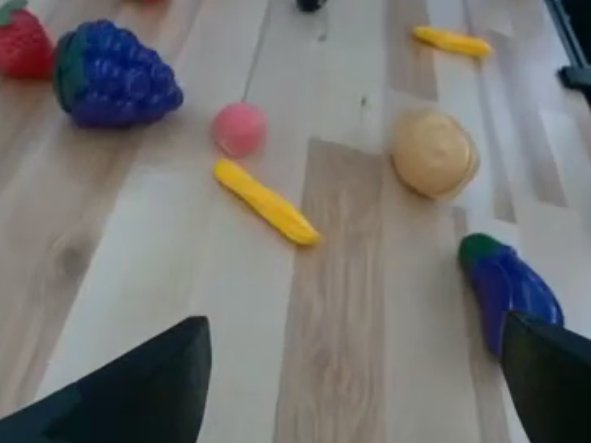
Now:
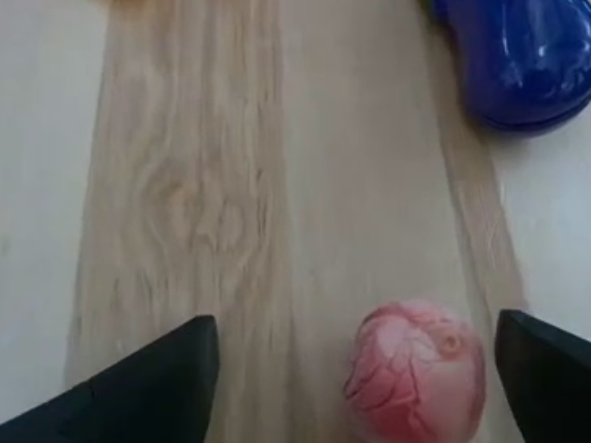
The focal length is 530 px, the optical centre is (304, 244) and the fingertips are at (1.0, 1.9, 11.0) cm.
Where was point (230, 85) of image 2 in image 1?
[356, 308]
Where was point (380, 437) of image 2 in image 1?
out of view
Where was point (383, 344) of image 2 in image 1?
out of view
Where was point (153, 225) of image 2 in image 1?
[315, 382]
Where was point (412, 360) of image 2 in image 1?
out of view
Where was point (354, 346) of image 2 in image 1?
out of view
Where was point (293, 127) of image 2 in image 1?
[390, 338]
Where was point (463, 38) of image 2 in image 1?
[488, 303]
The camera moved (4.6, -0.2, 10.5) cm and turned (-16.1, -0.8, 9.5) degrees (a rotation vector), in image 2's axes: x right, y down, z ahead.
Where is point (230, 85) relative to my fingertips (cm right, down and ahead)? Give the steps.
In image 1: (356, 308)
Lens distortion: small
With the camera's turn undone = (356, 308) rotated by (16.1, 0.8, -9.5) degrees = (361, 148)
Shift in x = 361 - 230 = 131 px
Pixels from centre = 361 - 304 = 57 px
Depth = (focal length · move right - pixels from centre · move ahead) / shift = (530 · 4.6 - 57 · 10.5) / 131 = (2438 - 598.5) / 131 = 1839.5 / 131 = 14.0 cm
Right of the camera = (x - centre x) · depth / focal length = (230 - 304) · 14.0 / 530 = -2.0 cm
Down from the camera = (y - centre y) · depth / focal length = (85 - 244) · 14.0 / 530 = -4.2 cm
From the fingertips = (right, down, depth) - fingertips = (-2.0, -4.2, 14.0) - (1.0, 1.9, 11.0) = (-3.0, -6.1, 3.0) cm
Between the fingers? no
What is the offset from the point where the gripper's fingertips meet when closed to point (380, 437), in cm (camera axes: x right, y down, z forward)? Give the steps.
In image 1: out of view, so can't triangulate
Estimated depth ≈ 9.9 cm
Right of the camera = (x - centre x) · depth / focal length = (380 - 304) · 9.9 / 530 = 1.4 cm
Down from the camera = (y - centre y) · depth / focal length = (437 - 244) · 9.9 / 530 = 3.6 cm
From the fingertips = (right, down, depth) - fingertips = (1.4, 3.6, 9.9) - (1.0, 1.9, 11.0) = (0.4, 1.7, -1.1) cm
Between the fingers? maybe
